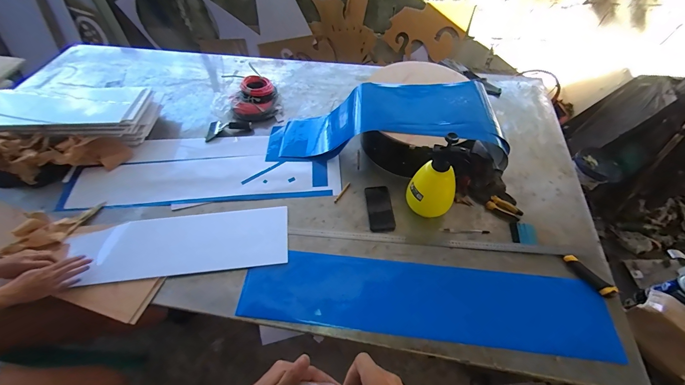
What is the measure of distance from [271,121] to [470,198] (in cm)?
81.9

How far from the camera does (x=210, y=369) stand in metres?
1.372

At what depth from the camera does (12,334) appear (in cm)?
99.1

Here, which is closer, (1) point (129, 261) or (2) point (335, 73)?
(1) point (129, 261)

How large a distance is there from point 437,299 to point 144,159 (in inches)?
44.25

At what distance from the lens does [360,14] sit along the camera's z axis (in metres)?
1.872

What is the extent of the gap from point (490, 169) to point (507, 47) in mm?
1346

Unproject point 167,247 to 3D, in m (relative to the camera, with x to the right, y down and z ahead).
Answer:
(-0.608, 0.191, 1.031)

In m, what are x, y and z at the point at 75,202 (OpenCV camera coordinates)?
(-0.897, 0.032, 1.001)

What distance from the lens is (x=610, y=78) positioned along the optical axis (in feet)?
5.161

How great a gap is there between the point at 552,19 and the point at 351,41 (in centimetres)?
119.1

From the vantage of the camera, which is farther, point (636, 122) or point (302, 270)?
point (636, 122)

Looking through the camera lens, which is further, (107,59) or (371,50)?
(371,50)

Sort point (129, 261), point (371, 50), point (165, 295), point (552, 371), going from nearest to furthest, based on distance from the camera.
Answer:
point (552, 371) < point (165, 295) < point (129, 261) < point (371, 50)

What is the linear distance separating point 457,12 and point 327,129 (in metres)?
1.337

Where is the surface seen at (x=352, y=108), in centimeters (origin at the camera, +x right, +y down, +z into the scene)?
(3.5, -30.4, 107.8)

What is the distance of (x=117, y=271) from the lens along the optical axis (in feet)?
3.239

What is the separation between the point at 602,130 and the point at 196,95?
2.071 m

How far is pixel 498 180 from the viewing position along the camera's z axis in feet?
3.215

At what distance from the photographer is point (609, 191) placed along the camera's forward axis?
1.557m

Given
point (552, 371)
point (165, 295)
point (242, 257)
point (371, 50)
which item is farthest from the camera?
point (371, 50)

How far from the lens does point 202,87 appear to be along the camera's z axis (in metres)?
1.402

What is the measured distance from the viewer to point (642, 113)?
1.436m
